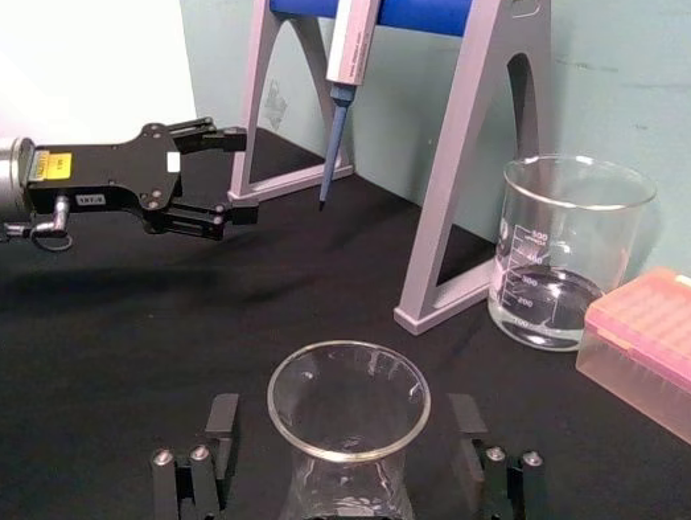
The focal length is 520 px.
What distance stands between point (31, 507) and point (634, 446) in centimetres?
33.7

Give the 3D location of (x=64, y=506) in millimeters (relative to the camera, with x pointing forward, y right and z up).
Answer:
(270, -149, -130)

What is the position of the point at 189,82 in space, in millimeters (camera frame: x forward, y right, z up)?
(1020, -314, 357)

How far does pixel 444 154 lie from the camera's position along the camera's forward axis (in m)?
0.350

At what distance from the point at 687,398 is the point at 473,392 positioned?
118 millimetres

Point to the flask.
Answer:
(348, 461)

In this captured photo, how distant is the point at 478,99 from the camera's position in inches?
13.03

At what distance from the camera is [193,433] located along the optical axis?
31.2 centimetres

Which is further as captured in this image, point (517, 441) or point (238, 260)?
point (238, 260)

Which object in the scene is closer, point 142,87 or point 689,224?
point 689,224

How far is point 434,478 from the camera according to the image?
0.953 feet

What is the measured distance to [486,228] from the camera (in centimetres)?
52.1

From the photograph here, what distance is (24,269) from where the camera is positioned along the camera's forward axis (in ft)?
1.537

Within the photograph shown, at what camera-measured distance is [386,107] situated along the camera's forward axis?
0.585m

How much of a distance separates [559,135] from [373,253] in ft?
0.617

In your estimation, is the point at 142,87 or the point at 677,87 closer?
the point at 677,87

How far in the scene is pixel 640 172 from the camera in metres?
0.383

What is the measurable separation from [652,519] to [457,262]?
9.91 inches
